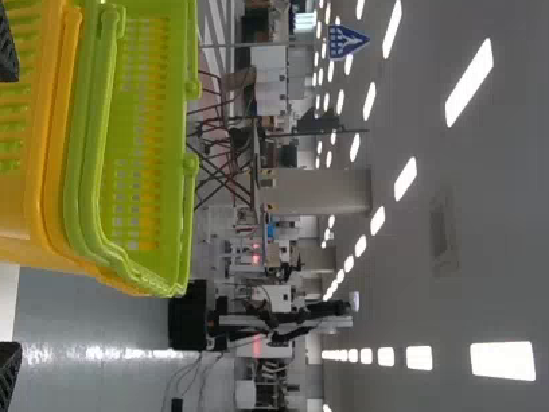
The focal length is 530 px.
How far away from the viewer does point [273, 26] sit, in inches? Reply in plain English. Along the camera's viewing axis, point [273, 26] is 325 inches out.
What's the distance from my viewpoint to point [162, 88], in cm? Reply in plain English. Point [162, 88] sits 55 centimeters from the camera.
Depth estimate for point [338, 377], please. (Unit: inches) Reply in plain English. From where the picture was taken, point [338, 377] is about 320 inches away.
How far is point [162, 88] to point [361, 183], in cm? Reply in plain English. The real-world distance between point [162, 88] and point [361, 183] is approximately 747 centimeters.
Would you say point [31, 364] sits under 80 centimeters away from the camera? no
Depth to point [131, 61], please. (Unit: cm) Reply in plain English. Relative to the camera, point [131, 61] sits at a depth of 56 centimeters.
